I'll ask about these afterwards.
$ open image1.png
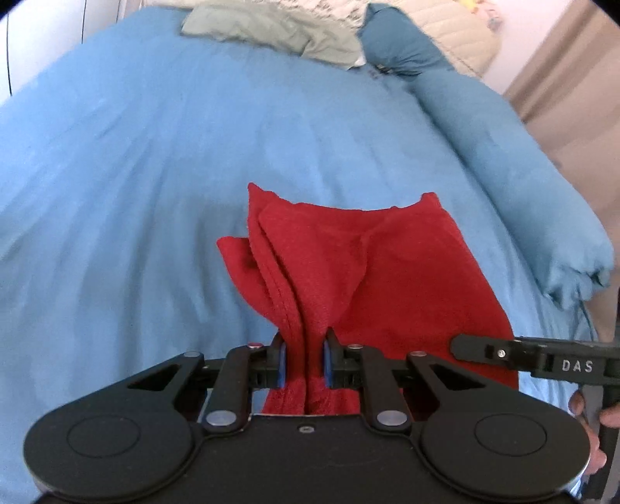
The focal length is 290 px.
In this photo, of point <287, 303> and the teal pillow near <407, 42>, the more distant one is the teal pillow near <407, 42>.
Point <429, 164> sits 591 millimeters from the camera.
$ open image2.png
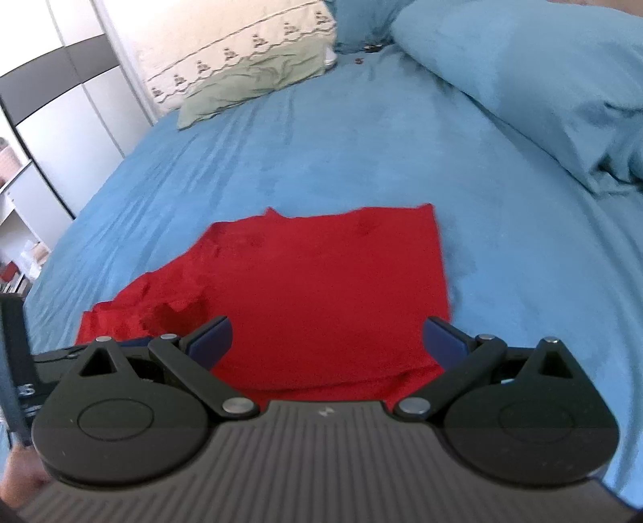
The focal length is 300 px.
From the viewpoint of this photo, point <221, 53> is 1083 millimeters away.
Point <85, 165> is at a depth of 896 millimeters.
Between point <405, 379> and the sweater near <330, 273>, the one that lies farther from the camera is the sweater near <330, 273>.
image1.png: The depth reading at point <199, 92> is 438 millimeters.
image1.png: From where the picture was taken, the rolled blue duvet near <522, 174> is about 527 millimeters away.
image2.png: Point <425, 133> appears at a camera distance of 439 millimeters.
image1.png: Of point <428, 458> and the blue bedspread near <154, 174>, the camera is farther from the blue bedspread near <154, 174>.
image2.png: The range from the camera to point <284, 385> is 226 millimeters.
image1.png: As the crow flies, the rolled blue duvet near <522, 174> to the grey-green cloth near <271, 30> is 860 millimeters.
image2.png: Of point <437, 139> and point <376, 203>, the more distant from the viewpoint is point <437, 139>.
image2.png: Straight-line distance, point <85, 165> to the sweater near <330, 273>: 1247 millimeters.
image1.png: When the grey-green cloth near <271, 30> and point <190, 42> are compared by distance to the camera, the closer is point <190, 42>.
